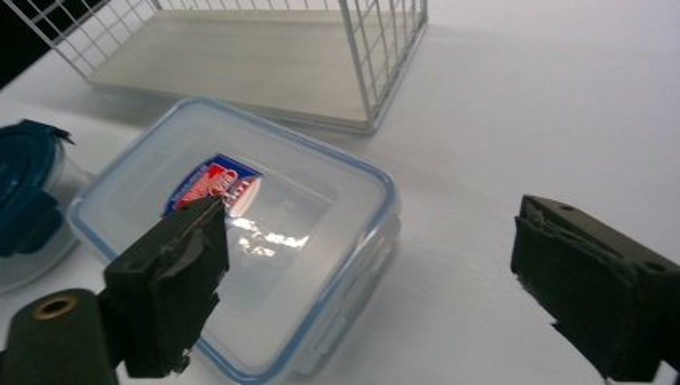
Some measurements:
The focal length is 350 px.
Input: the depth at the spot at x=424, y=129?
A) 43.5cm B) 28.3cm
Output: B)
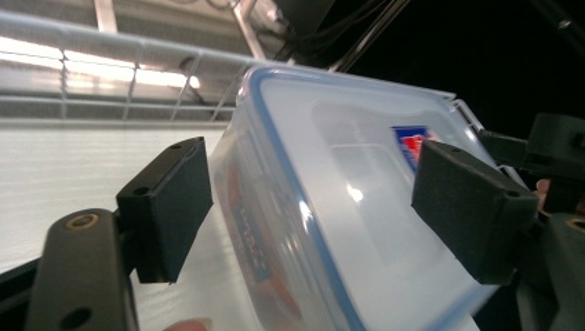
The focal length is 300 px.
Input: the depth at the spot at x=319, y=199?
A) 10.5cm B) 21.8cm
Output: A)
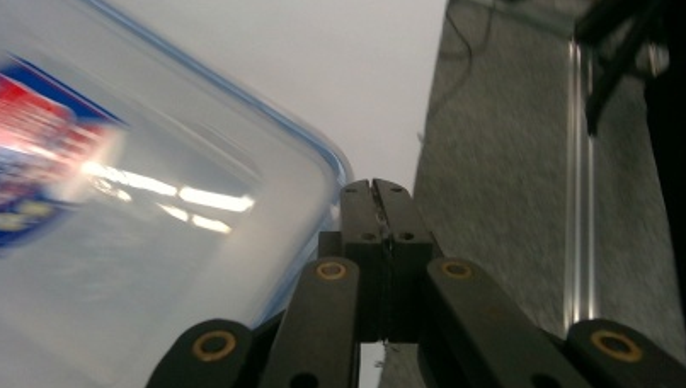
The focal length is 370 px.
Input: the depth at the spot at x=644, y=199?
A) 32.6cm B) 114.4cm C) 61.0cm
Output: B)
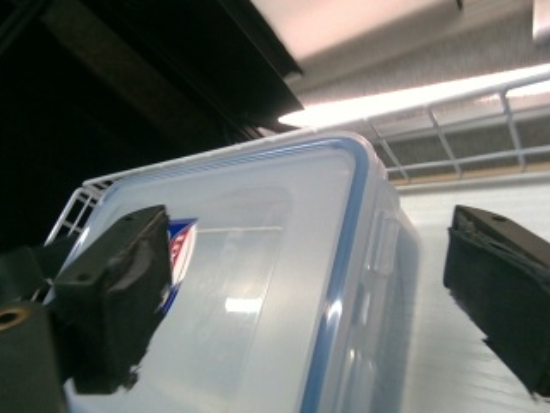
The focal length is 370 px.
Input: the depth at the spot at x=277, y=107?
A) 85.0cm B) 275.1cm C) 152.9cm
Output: C)
